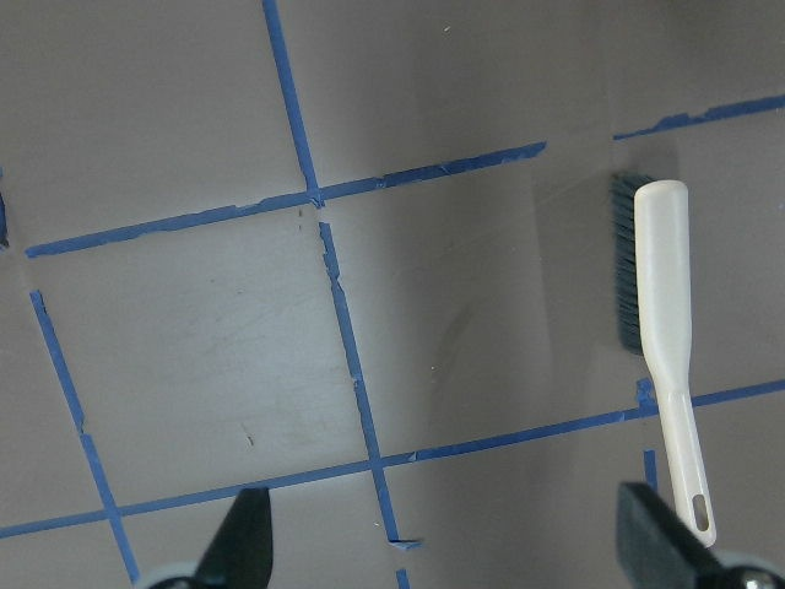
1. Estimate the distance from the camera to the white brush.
40.4 centimetres
